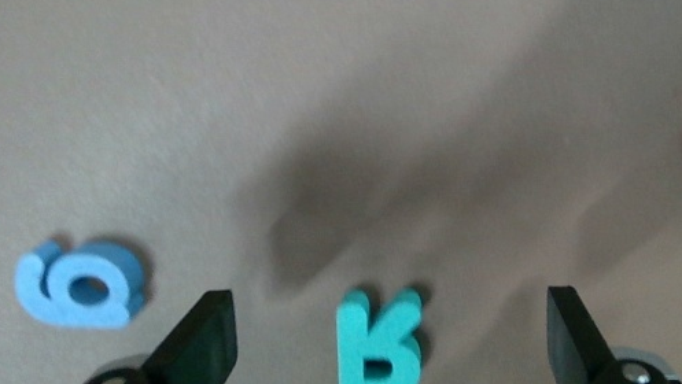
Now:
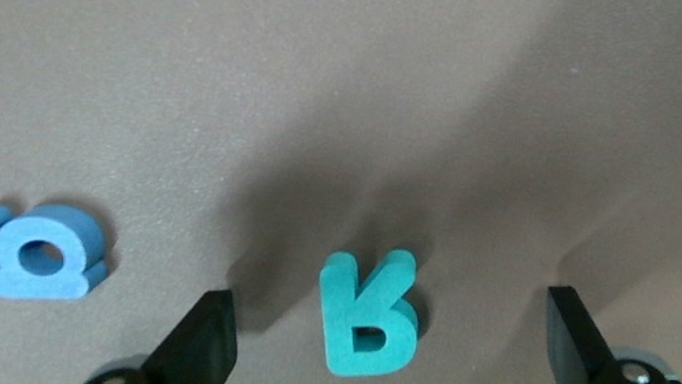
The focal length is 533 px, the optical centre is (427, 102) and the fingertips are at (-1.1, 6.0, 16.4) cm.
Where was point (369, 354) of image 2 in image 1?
[378, 383]
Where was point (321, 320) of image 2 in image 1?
[336, 350]
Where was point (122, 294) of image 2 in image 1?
[159, 322]
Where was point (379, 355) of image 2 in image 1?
out of view
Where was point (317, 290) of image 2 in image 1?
[333, 324]
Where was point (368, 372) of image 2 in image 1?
out of view
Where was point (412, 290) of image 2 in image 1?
[417, 326]
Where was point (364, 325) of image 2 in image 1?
[374, 357]
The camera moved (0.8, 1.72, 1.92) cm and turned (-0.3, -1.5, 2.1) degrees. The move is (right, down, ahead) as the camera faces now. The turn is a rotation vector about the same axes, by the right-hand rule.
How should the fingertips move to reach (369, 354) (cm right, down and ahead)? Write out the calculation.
In image 1: (378, 383)
Lens distortion: small
Corrected for the turn = (378, 383) rotated by (0.3, 1.5, -2.1) degrees = (402, 380)
Parallax in x = 402 - 369 = 33 px
Pixels from centre = 402 - 427 = -25 px
Depth = (focal length · move right - pixels from centre · move ahead) / parallax = (533 · 0.8 - (-25) · 1.92) / 33 = (426.4 - (-48)) / 33 = 474.4 / 33 = 14.4 cm
Right of the camera = (x - centre x) · depth / focal length = (369 - 427) · 14.4 / 533 = -1.6 cm
Down from the camera = (y - centre y) · depth / focal length = (354 - 102) · 14.4 / 533 = 6.8 cm
From the fingertips = (right, down, depth) - fingertips = (-1.6, 6.8, 14.4) - (-1.1, 6.0, 16.4) = (-0.5, 0.8, -2.0) cm
Between the fingers? yes
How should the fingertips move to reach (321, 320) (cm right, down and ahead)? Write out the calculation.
In image 1: (336, 350)
Lens distortion: small
Corrected for the turn = (336, 350) rotated by (0.3, 1.5, -2.1) degrees = (360, 349)
Parallax in x = 360 - 321 = 39 px
Pixels from centre = 360 - 427 = -67 px
Depth = (focal length · move right - pixels from centre · move ahead) / parallax = (533 · 0.8 - (-67) · 1.92) / 39 = (426.4 - (-128.64)) / 39 = 555.04 / 39 = 14.2 cm
Right of the camera = (x - centre x) · depth / focal length = (321 - 427) · 14.2 / 533 = -2.8 cm
Down from the camera = (y - centre y) · depth / focal length = (320 - 102) · 14.2 / 533 = 5.8 cm
From the fingertips = (right, down, depth) - fingertips = (-2.8, 5.8, 14.2) - (-1.1, 6.0, 16.4) = (-1.7, -0.2, -2.2) cm
Between the fingers? yes
